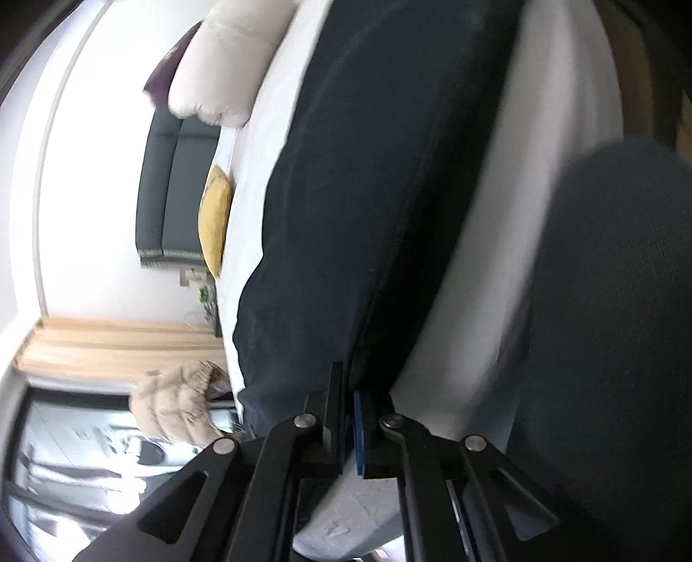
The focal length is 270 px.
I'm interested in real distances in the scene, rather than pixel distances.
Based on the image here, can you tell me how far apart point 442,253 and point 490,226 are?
2.5 cm

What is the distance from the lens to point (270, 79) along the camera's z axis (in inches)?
24.09

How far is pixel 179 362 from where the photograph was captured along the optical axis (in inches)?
64.51

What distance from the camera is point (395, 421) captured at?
0.262 feet

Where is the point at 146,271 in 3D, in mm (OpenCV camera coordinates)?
(-1677, -243, 1803)

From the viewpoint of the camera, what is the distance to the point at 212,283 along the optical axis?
1990 millimetres

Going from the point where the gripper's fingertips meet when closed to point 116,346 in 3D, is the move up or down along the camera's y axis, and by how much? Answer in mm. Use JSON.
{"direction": "down", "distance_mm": 327}

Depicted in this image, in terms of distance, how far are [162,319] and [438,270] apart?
8.536ft

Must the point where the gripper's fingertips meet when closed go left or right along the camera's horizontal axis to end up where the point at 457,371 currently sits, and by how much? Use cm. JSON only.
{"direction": "right", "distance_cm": 4.9}

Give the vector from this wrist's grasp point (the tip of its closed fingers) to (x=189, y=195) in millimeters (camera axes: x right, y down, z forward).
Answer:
(-1155, -816, 1507)

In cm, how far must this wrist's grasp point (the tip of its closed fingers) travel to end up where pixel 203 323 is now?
242.0

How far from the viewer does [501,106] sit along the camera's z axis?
0.087 meters

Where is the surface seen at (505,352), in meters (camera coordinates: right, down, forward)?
(0.065, 0.021, 0.093)

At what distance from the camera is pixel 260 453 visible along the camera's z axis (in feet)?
0.230

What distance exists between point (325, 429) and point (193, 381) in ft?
5.363

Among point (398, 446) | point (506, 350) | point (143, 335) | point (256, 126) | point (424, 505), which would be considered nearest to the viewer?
point (424, 505)

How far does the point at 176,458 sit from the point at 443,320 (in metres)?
2.866

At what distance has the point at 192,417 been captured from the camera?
3.951ft

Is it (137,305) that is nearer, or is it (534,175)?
(534,175)

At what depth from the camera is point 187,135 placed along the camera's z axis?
1.417 metres

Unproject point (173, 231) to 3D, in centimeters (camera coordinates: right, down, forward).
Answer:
(-131.8, -52.6, 170.0)

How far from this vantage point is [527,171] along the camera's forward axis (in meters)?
0.084

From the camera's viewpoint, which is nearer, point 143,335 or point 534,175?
point 534,175

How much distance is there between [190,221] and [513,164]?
212.0 cm

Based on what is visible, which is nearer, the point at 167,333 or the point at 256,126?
the point at 256,126

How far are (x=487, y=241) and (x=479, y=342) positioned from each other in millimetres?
43

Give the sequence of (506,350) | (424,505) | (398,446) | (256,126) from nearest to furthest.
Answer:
1. (424,505)
2. (398,446)
3. (506,350)
4. (256,126)
